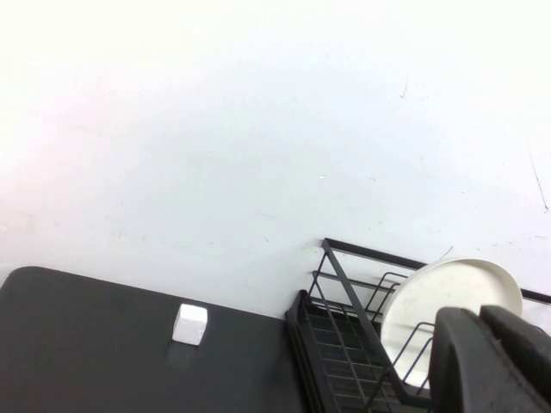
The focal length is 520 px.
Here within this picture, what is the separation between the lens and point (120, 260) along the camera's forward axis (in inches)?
28.62

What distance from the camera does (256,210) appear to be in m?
0.733

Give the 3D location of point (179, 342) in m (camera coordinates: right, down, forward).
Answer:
(-0.116, 0.162, 0.655)

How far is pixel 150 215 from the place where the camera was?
2.333 ft

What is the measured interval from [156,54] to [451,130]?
41.0cm

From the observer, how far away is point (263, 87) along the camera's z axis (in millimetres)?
667

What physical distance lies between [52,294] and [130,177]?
176 mm

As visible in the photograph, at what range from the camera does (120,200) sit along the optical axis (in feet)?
2.287

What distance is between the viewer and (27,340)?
1.866 ft

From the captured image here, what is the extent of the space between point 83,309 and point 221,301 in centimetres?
20.2

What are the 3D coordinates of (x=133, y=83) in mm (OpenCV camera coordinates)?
(-171, -161, 642)

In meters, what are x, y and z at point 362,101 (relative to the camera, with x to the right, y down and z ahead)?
(0.121, -0.149, 0.695)

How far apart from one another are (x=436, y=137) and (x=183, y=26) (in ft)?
1.220

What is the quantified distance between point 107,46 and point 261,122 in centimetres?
20.8

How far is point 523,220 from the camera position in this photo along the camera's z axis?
80.8 centimetres

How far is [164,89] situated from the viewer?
65.1cm

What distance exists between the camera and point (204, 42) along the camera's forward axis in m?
0.636

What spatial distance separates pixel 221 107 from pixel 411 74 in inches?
10.03
